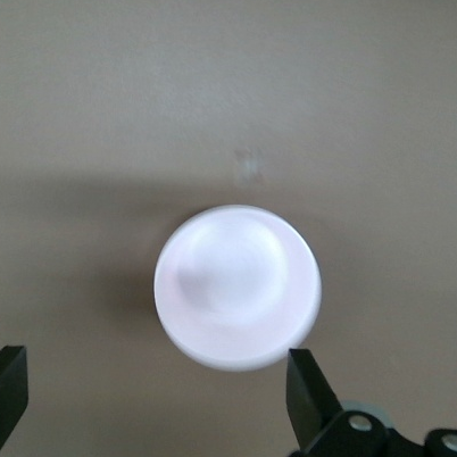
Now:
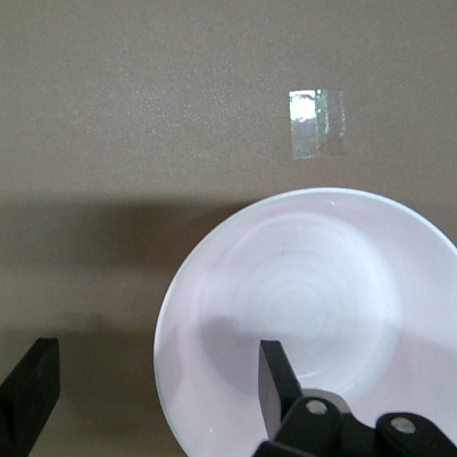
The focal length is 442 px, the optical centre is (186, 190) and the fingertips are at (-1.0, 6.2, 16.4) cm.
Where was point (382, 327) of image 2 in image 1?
[277, 280]
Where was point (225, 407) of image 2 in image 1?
[191, 316]
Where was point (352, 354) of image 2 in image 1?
[261, 292]
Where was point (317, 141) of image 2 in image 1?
[248, 177]
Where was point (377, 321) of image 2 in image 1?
[275, 276]
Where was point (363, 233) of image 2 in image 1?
[270, 231]
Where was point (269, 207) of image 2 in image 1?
[218, 211]
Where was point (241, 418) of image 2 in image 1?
[198, 321]
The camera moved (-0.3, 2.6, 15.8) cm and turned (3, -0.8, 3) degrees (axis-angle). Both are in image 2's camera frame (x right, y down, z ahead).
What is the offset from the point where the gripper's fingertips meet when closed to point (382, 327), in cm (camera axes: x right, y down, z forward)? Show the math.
In image 1: (277, 280)
Lens distortion: small
Corrected for the turn = (277, 280) rotated by (-3, 0.8, -3) degrees = (290, 300)
Parallax in x = 290 - 382 = -92 px
Pixels from centre = 290 - 186 = 104 px
Depth = (focal length * move right - pixels from centre * move ahead) / parallax = (442 * (-0.3) - 104 * 15.8) / (-92) = (-132.6 - 1643.2) / (-92) = -1775.8 / (-92) = 19.3 cm
Right of the camera = (x - centre x) * depth / focal length = (382 - 186) * 19.3 / 442 = 8.6 cm
Down from the camera = (y - centre y) * depth / focal length = (327 - 190) * 19.3 / 442 = 6.0 cm
From the fingertips = (right, down, depth) - fingertips = (8.6, 6.0, 19.3) - (-1.0, 6.2, 16.4) = (9.6, -0.2, 2.9) cm
Between the fingers? no
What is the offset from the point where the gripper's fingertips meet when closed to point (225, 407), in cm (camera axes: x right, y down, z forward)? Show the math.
In image 1: (191, 316)
Lens distortion: small
Corrected for the turn = (191, 316) rotated by (-3, 0.8, -3) degrees = (205, 341)
Parallax in y = 341 - 407 = -66 px
Pixels from centre = 341 - 190 = 151 px
Depth = (focal length * move down - pixels from centre * move ahead) / parallax = (442 * 2.6 - 151 * 15.8) / (-66) = (1149.2 - 2385.8) / (-66) = -1236.6 / (-66) = 18.7 cm
Right of the camera = (x - centre x) * depth / focal length = (225 - 186) * 18.7 / 442 = 1.6 cm
Down from the camera = (y - centre y) * depth / focal length = (407 - 190) * 18.7 / 442 = 9.2 cm
From the fingertips = (right, down, depth) - fingertips = (1.6, 9.2, 18.7) - (-1.0, 6.2, 16.4) = (2.6, 3.0, 2.3) cm
Between the fingers? no
